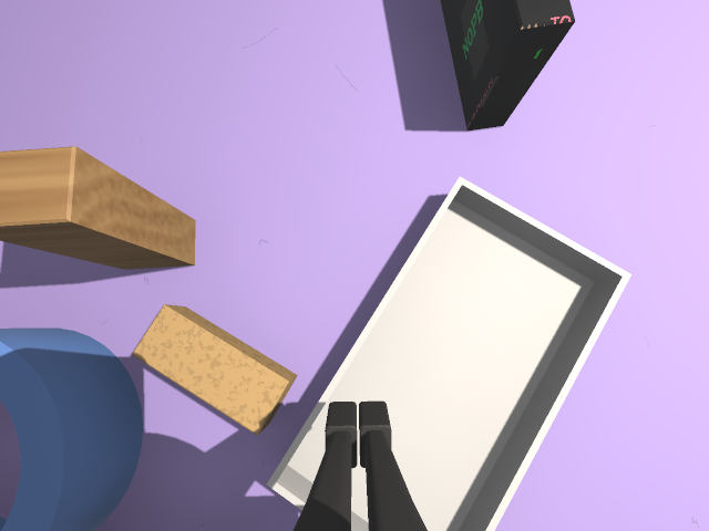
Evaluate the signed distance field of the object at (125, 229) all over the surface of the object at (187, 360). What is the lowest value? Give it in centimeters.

2.1 centimetres

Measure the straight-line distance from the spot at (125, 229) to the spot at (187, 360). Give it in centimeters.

6.3 centimetres

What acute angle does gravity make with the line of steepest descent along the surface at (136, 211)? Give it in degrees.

0°

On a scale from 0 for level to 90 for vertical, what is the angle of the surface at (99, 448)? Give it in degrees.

90°

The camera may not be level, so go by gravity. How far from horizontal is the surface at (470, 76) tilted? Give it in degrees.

90°

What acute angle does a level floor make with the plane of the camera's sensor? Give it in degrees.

9°

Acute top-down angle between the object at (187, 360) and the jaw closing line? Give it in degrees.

31°

